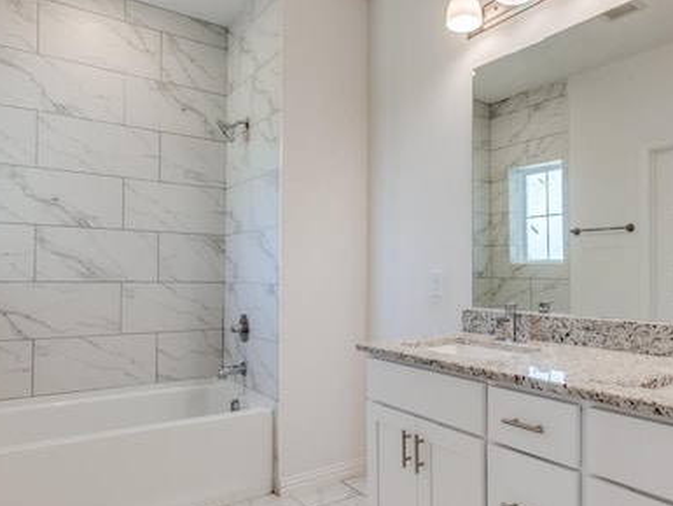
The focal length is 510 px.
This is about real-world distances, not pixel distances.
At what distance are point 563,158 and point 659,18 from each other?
532 millimetres

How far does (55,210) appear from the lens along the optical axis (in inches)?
116

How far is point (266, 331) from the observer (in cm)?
280

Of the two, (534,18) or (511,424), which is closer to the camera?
(511,424)

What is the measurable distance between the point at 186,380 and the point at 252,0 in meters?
2.25

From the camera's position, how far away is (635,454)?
0.99m

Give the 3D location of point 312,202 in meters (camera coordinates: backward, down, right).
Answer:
(-2.77, -0.26, -0.11)

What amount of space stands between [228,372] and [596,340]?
207 cm

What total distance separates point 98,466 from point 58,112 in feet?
6.04

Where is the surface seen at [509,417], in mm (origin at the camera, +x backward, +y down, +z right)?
(-1277, 428, 452)

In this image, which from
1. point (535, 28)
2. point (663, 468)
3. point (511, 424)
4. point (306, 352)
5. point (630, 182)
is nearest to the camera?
point (663, 468)

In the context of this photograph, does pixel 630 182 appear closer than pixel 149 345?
Yes

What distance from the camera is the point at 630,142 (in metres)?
1.63

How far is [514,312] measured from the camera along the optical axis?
1.99 meters

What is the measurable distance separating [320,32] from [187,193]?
124cm

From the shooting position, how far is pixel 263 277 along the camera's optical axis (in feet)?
9.36

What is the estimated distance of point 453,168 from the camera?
235 cm

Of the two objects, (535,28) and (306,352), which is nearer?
(535,28)

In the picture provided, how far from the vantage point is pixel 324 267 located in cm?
279

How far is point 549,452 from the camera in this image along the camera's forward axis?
1.17 meters

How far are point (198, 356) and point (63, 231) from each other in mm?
1007

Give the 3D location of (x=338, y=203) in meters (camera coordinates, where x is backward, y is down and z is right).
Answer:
(-2.86, -0.26, 0.02)

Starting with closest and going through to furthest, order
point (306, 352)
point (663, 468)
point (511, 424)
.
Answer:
point (663, 468), point (511, 424), point (306, 352)
